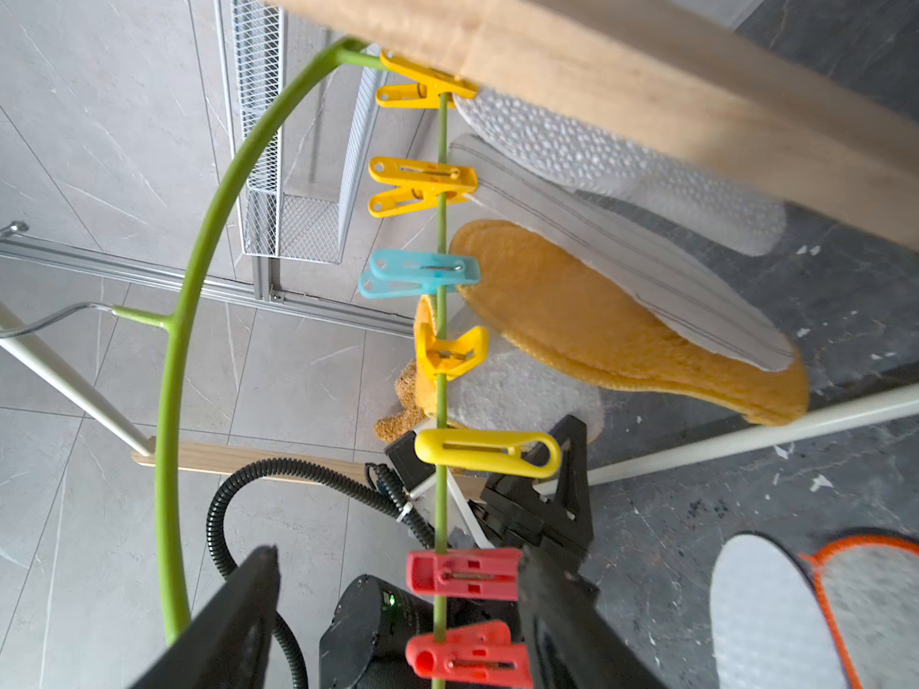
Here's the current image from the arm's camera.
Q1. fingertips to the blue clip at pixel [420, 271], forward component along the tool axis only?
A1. 10.6 cm

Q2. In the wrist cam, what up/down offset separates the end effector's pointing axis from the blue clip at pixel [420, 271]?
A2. Up: 3.8 cm

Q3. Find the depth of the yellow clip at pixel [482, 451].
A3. 15.5 cm

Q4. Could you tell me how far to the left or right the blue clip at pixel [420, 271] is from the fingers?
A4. Right: 0.7 cm

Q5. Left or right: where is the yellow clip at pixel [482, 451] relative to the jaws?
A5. Right

